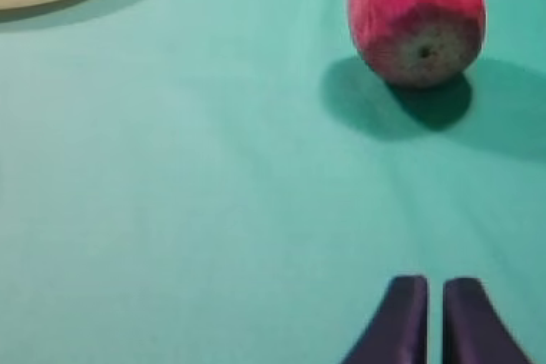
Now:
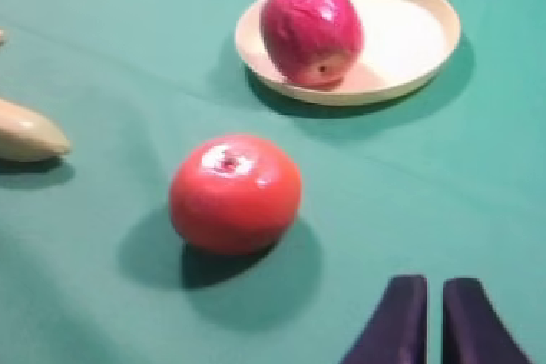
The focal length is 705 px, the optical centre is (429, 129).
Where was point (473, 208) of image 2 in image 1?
[191, 82]
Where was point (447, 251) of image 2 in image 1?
[162, 126]
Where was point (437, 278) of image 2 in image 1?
[151, 154]
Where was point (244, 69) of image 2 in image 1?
out of view
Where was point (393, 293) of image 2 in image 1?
on the gripper
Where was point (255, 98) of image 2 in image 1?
out of view
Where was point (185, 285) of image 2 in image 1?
out of view
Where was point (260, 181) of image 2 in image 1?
out of view
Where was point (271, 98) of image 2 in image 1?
out of view
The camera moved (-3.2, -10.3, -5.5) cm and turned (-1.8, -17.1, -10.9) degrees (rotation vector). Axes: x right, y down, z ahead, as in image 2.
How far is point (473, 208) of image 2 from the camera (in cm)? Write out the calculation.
Same point in image 1: (191, 82)
Lens distortion: small
Corrected for the turn = (191, 82) rotated by (1.8, 17.1, 10.9) degrees = (423, 40)
Disparity in y = 40 - 208 = -168 px
Pixels from centre = 40 - 129 = -89 px
Depth = (focal length × move down - pixels from centre × move ahead) / disparity = (705 × (-10.3) - (-89) × (-5.5)) / (-168) = (-7261.5 - 489.5) / (-168) = -7751 / (-168) = 46.1 cm
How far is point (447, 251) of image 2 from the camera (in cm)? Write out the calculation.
Same point in image 1: (162, 126)
Lens distortion: small
Corrected for the turn = (162, 126) rotated by (1.8, 17.1, 10.9) degrees = (390, 77)
Disparity in y = 77 - 251 = -174 px
Pixels from centre = 77 - 129 = -52 px
Depth = (focal length × move down - pixels from centre × move ahead) / disparity = (705 × (-10.3) - (-52) × (-5.5)) / (-174) = (-7261.5 - 286) / (-174) = -7547.5 / (-174) = 43.4 cm
